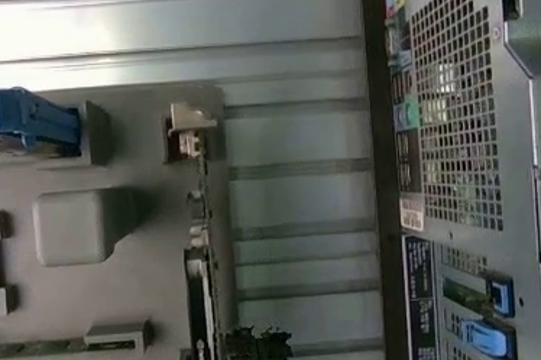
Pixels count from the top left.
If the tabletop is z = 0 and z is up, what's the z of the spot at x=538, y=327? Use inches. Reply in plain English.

Measured up from the tabletop, the spot at x=538, y=327 is at 6.4 inches.

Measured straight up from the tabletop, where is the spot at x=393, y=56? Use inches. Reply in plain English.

Measured up from the tabletop, the spot at x=393, y=56 is at 0.9 inches.

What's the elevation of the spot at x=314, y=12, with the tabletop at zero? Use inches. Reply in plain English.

Relative to the tabletop, the height of the spot at x=314, y=12 is 0.0 inches.

